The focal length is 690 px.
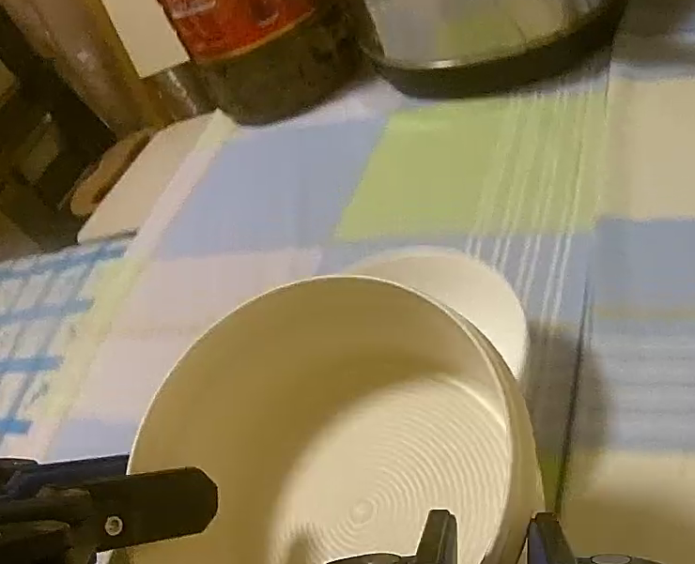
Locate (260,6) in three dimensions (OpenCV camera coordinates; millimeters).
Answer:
(-79, -228, 551)

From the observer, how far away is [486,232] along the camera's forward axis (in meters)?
0.416

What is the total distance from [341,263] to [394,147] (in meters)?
0.117

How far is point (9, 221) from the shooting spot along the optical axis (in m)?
2.019

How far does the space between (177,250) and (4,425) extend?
680mm

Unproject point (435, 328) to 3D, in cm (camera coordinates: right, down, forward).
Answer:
(2.2, 1.2, 17.5)

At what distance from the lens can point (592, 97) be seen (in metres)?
0.468

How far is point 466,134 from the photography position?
0.497 meters

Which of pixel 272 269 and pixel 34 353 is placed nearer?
pixel 272 269

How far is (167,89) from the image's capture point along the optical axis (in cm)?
194.3

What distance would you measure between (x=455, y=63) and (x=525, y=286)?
0.217 meters

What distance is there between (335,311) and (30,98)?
2.361m

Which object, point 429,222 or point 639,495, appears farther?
point 429,222

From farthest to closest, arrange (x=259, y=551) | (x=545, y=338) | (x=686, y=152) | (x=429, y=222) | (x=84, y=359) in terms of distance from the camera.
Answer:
(x=84, y=359) > (x=429, y=222) > (x=686, y=152) > (x=545, y=338) > (x=259, y=551)

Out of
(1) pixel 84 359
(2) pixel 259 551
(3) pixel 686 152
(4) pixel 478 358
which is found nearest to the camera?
(4) pixel 478 358

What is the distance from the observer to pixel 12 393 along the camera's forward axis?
1.072 m

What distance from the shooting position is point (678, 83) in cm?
43.6

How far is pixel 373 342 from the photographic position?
0.627ft

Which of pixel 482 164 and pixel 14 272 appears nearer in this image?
pixel 482 164

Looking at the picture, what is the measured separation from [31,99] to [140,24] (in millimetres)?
898

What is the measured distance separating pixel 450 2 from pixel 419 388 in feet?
1.240

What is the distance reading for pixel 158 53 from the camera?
1.560 metres

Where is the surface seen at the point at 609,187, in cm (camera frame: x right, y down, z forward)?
(15.3, -5.9, 39.5)
